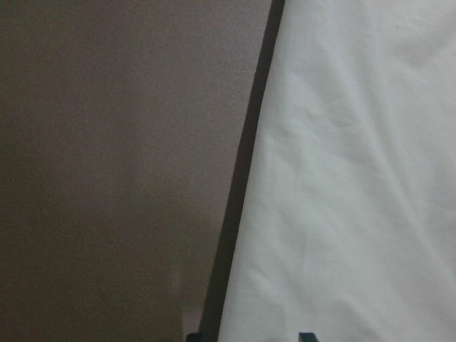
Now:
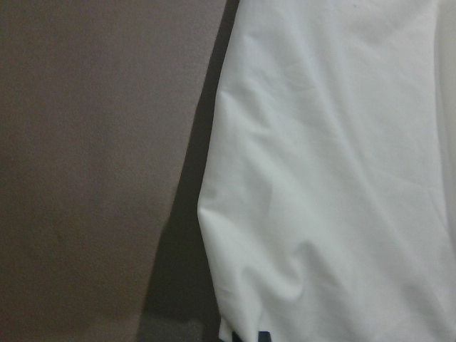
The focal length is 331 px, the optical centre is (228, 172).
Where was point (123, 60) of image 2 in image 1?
[162, 108]
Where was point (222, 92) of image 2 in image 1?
[262, 135]
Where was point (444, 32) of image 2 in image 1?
out of view
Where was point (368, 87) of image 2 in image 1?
[412, 115]
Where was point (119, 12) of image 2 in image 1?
[156, 56]
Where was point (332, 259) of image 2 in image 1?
[382, 307]
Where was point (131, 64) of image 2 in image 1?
[170, 111]
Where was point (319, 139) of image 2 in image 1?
[365, 177]
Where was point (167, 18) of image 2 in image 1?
[205, 57]
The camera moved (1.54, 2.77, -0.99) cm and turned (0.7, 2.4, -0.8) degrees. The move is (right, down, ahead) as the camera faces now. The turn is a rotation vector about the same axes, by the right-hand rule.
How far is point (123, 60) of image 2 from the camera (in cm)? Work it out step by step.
Same point in image 1: (162, 108)
Lens distortion: small
Without the rotation = (162, 108) rotated by (-0.7, -2.4, 0.8) degrees = (149, 111)
Disparity in y = 111 − 60 = 51 px
Pixels from centre = 111 − 172 = -61 px
Depth = (focal length × move down − pixels from centre × move ahead) / disparity = (331 × 2.77 − (-61) × (-0.99)) / 51 = (916.87 − 60.39) / 51 = 856.48 / 51 = 16.8 cm
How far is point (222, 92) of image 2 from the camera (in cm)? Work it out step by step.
Same point in image 1: (262, 135)
Lens distortion: small
Without the rotation = (262, 135) rotated by (-0.7, -2.4, 0.8) degrees = (248, 140)
Disparity in y = 140 − 92 = 48 px
Pixels from centre = 140 − 172 = -32 px
Depth = (focal length × move down − pixels from centre × move ahead) / disparity = (331 × 2.77 − (-32) × (-0.99)) / 48 = (916.87 − 31.68) / 48 = 885.19 / 48 = 18.4 cm
